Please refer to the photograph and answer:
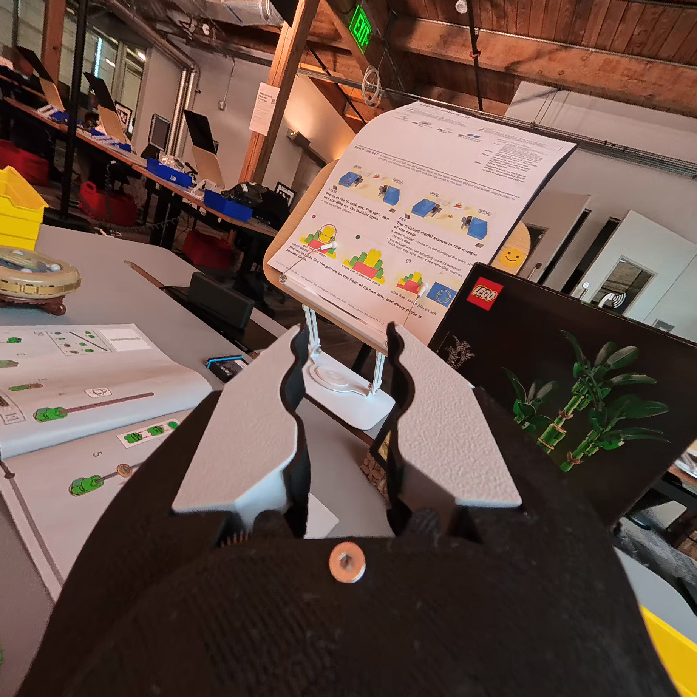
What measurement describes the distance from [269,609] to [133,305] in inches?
22.12

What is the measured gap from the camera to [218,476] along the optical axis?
6.8 cm

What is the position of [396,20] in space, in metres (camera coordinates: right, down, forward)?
(0.585, -3.971, 3.716)

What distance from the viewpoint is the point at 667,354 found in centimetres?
19.4

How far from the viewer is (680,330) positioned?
11.013 ft

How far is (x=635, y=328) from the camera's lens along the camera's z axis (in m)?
0.206

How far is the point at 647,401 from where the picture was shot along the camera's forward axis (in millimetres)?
199

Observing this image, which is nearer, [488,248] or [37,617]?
[37,617]

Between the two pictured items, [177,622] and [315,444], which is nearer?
[177,622]

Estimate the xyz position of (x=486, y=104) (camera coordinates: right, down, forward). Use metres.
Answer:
(2.017, -3.558, 4.449)

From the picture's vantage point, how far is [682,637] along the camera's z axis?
0.186 metres

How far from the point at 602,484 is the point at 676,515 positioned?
11.463ft

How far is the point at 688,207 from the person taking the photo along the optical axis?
3206mm

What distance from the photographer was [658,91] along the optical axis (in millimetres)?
2779

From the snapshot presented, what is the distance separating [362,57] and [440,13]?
0.937 m

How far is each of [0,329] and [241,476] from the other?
42.7 cm

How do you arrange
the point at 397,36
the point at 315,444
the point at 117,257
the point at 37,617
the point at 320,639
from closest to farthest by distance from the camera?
1. the point at 320,639
2. the point at 37,617
3. the point at 315,444
4. the point at 117,257
5. the point at 397,36

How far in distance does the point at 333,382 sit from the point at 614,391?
369mm

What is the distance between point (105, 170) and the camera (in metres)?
3.231

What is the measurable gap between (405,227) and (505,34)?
14.867 ft

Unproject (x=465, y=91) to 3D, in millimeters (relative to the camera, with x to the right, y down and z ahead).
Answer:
(1715, -3765, 4471)

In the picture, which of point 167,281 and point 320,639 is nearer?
point 320,639

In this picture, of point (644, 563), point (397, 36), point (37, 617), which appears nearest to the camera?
point (37, 617)
